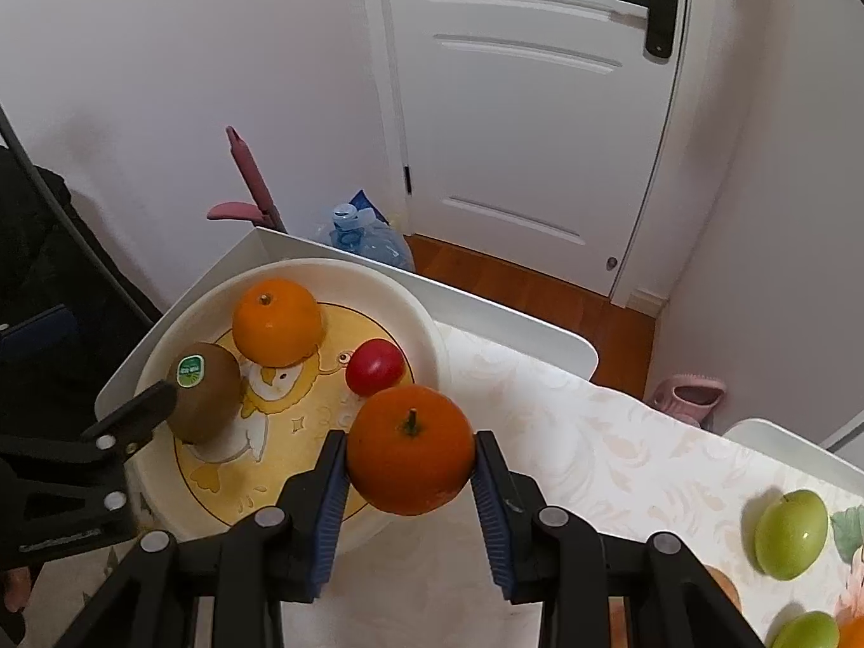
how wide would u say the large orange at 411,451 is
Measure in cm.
3.7 cm.
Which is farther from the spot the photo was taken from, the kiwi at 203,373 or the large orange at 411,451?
The kiwi.
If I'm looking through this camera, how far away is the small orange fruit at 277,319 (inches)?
8.5 in.
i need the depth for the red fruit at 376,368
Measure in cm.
21.2 cm.
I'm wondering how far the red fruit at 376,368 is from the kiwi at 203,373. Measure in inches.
4.0 in.
